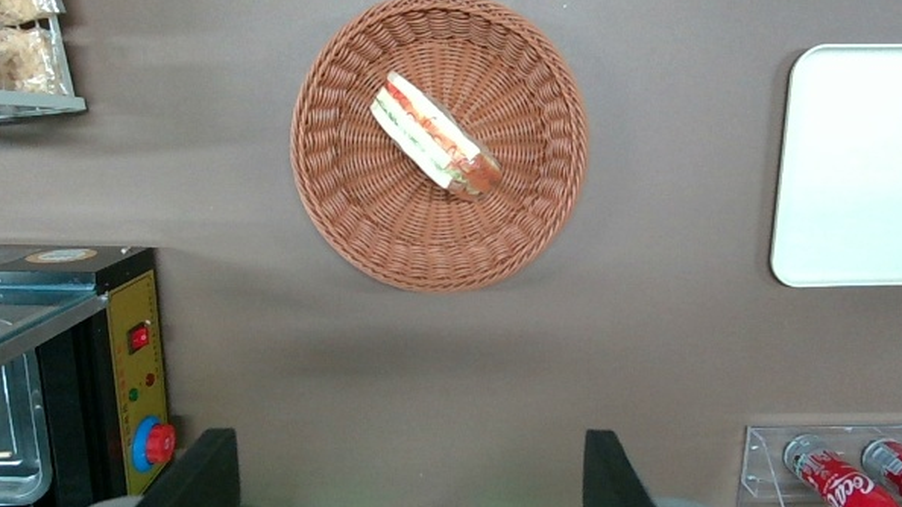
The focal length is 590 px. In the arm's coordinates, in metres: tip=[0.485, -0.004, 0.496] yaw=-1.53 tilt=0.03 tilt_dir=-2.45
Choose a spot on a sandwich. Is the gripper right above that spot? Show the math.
Sandwich: at (433, 137)
Where the gripper would land: (438, 216)
Offset right in the picture ≈ -0.003 m
Offset up in the picture ≈ 0.084 m
Picture right, in the arm's axes = (cos(yaw), sin(yaw)) = (cos(-1.53), sin(-1.53)) = (0.041, -0.999)
Picture up, in the arm's axes = (-sin(yaw), cos(yaw)) = (0.999, 0.041)
Move = offset right · picture right + offset up · picture up = -0.003 · (0.041, -0.999) + 0.084 · (0.999, 0.041) = (0.084, 0.006) m
Goal = tip + move = (0.485, -0.004) + (0.084, 0.006) = (0.569, 0.002) m
Distance to move = √(0.084² + 0.006²) = 0.084 m
Lined up (within 0.02 m)? 0.084 ≥ 0.02, so no
